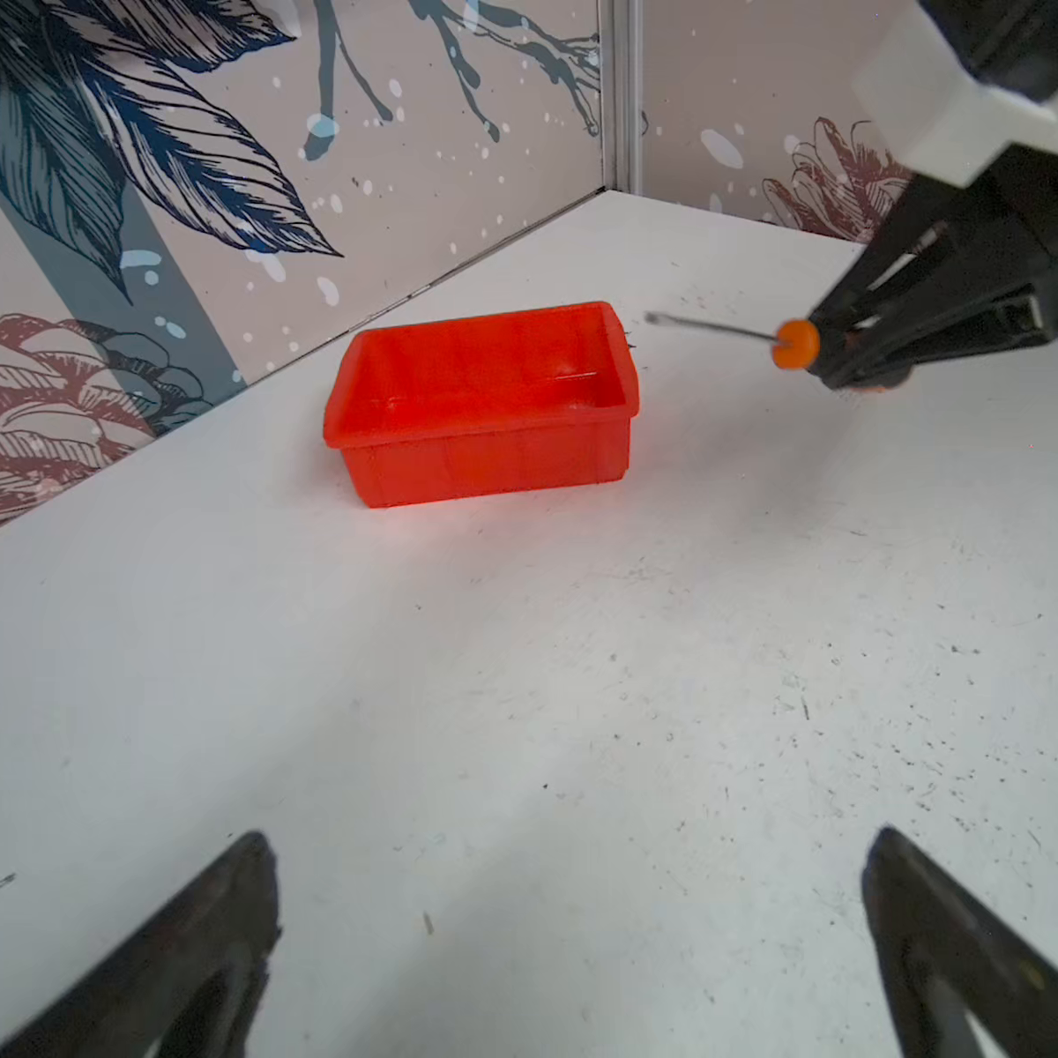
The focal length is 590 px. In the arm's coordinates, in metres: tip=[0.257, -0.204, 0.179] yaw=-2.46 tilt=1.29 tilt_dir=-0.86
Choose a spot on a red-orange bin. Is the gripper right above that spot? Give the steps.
Red-orange bin: pixel (465, 428)
Spot straight below the gripper: (603, 1048)
Gap right in the image ≈ -0.066 m
Gap up in the image ≈ 0.265 m
Image right, in the arm's axes = (cos(yaw), sin(yaw)) = (cos(-2.46), sin(-2.46)) = (-0.777, -0.630)
Image up, in the arm's axes = (-sin(yaw), cos(yaw)) = (0.630, -0.777)
Move = gap right × image right + gap up × image up = -0.066 × (-0.777, -0.630) + 0.265 × (0.630, -0.777) = (0.218, -0.164) m
Goal = tip + move = (0.257, -0.204) + (0.218, -0.164) = (0.475, -0.368) m
Distance to move = √(0.218² + (-0.164)²) = 0.273 m
Lined up (within 0.02 m)? 0.273 ≥ 0.02, so no
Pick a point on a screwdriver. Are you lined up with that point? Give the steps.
Screwdriver: pixel (793, 346)
Spot straight below the gripper: (603, 1048)
Gap right in the image ≈ 0.091 m
Gap up in the image ≈ 0.177 m
Image right, in the arm's axes = (cos(yaw), sin(yaw)) = (cos(-2.46), sin(-2.46)) = (-0.777, -0.630)
Image up, in the arm's axes = (-sin(yaw), cos(yaw)) = (0.630, -0.777)
Move = gap right × image right + gap up × image up = 0.091 × (-0.777, -0.630) + 0.177 × (0.630, -0.777) = (0.041, -0.195) m
Goal = tip + move = (0.257, -0.204) + (0.041, -0.195) = (0.298, -0.399) m
Distance to move = √(0.041² + (-0.195)²) = 0.199 m
Lined up (within 0.02 m)? 0.199 ≥ 0.02, so no
